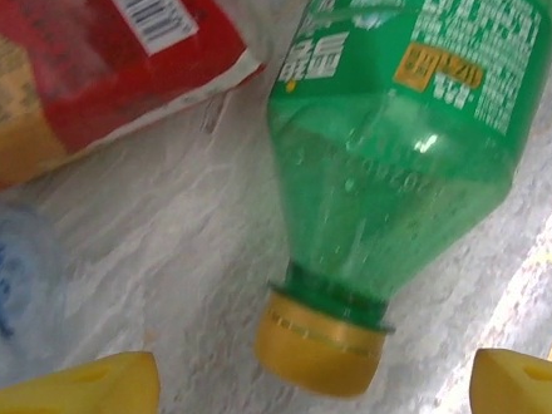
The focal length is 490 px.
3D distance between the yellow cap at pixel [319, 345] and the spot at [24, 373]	7.4cm
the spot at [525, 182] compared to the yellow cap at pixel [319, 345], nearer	The yellow cap at pixel [319, 345]
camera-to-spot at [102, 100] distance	11.1cm
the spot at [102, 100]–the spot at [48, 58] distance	1.4cm
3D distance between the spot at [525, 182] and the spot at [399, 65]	8.1cm
